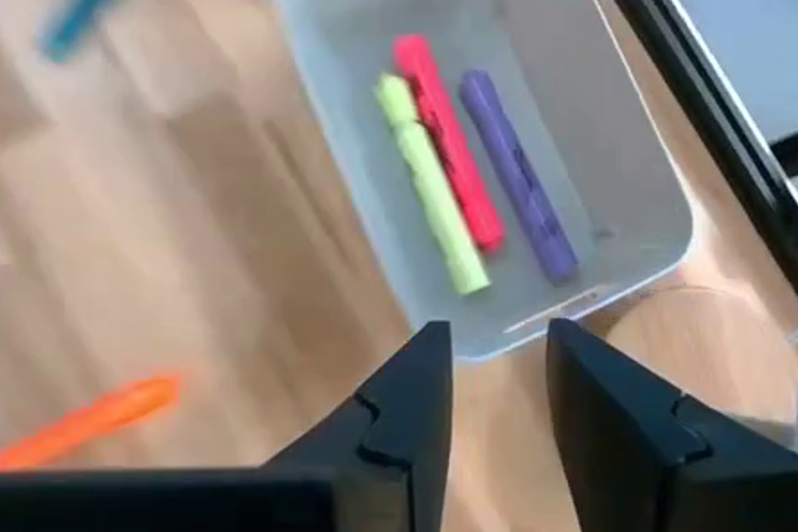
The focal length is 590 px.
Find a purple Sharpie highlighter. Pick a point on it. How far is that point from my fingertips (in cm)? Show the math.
Where the fingertips would meet: pixel (504, 344), depth ≈ 10.9 cm
Purple Sharpie highlighter: pixel (477, 88), depth ≈ 31.7 cm
Forward = object depth - fingertip depth = 31.7 - 10.9 = 20.8 cm
Right of the fingertips ≈ 0.6 cm
Down from the fingertips ≈ -10.3 cm
Distance = √(forward² + right² + down²) = √(20.8² + 0.6² + (-10.3)²) = 23.2 cm
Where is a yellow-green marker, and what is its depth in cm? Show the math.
Position in the image: (392, 90)
Opposite edges: (385, 73), (475, 289)
Span in the image = √((475 - 385)² + (289 - 73)²) = 234 px
True span ≈ 12.1 cm
Distance from the camera = focal length × true span / span in the image = 590 × 12.1 / 234 = 30.5 cm
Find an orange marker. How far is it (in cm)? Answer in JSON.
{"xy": [133, 403], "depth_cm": 26.1}
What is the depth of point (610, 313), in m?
0.313
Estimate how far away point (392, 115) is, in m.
0.305
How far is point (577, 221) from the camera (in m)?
0.331
